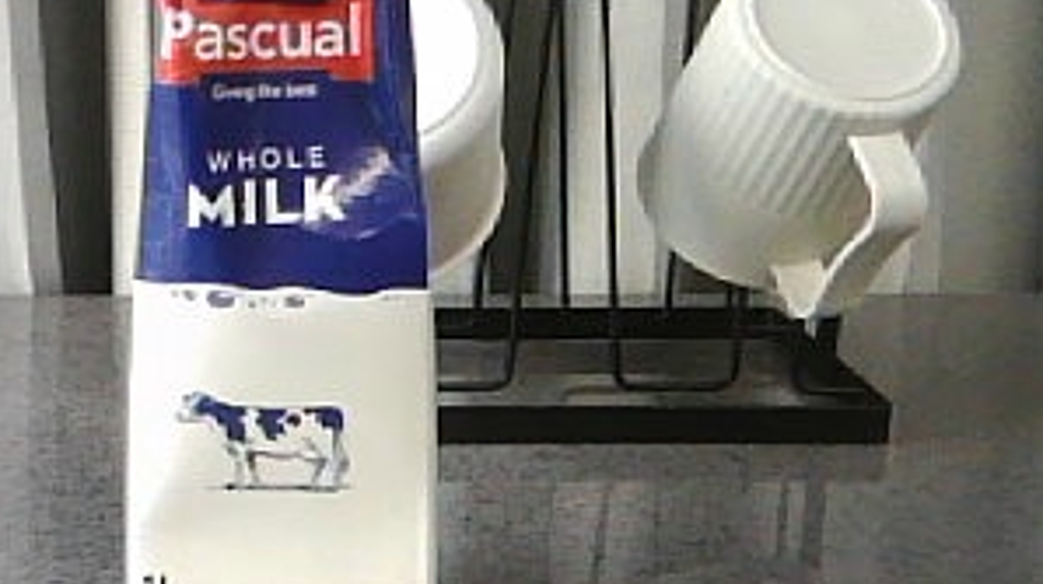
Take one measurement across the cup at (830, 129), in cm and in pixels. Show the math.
Actual size: about 8.3 cm
Endpoints: (691, 60), (923, 176)
Apparent size = sqrt((923 - 691)^2 + (176 - 60)^2) = 259 px
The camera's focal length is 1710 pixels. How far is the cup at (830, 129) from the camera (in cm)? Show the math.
Depth = focal length * actual size / apparent size = 1710 * 8.3 / 259 = 54.8 cm
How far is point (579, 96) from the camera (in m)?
0.744
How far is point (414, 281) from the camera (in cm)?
37.5
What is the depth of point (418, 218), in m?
0.376
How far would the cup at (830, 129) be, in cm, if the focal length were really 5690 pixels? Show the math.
Depth = focal length * actual size / apparent size = 5690 * 8.3 / 259 = 182.3 cm
